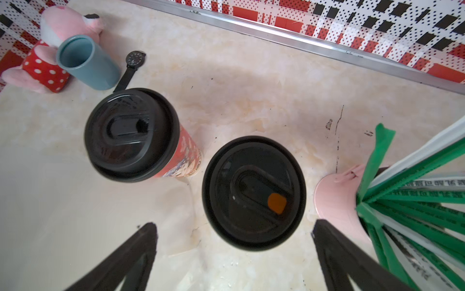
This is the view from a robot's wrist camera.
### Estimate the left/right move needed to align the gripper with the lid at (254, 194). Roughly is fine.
Right by 15mm.

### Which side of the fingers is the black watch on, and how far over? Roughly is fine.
Left by 236mm.

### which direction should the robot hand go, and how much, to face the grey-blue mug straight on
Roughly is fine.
Left by 280mm and up by 72mm.

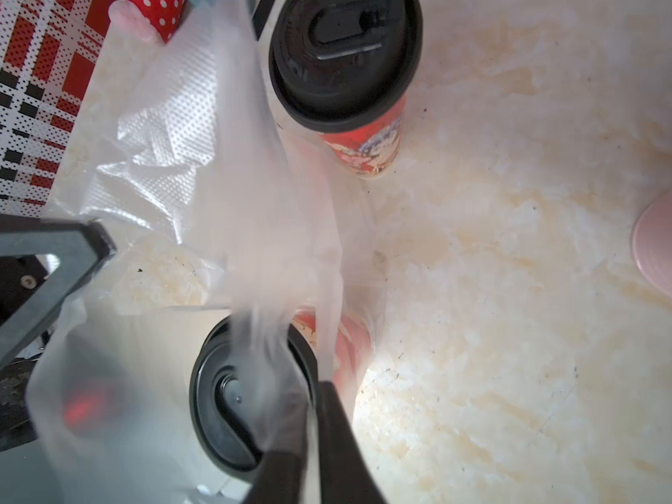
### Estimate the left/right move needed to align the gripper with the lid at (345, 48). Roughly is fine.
Right by 18mm.

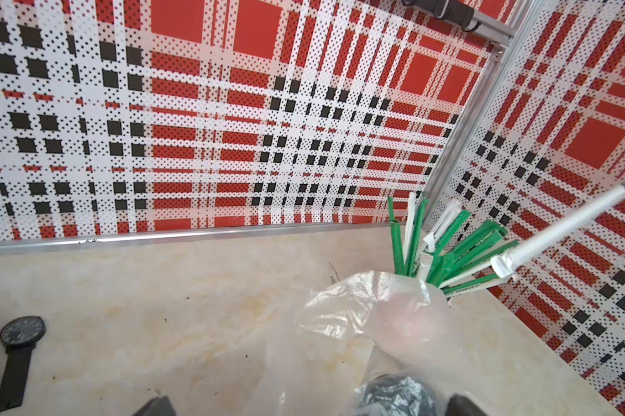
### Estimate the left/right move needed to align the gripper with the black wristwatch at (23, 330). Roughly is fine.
Left by 338mm.

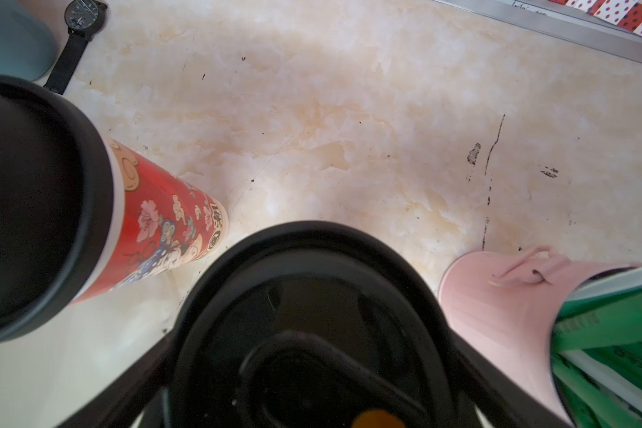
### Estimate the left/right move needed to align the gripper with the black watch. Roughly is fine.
Left by 257mm.

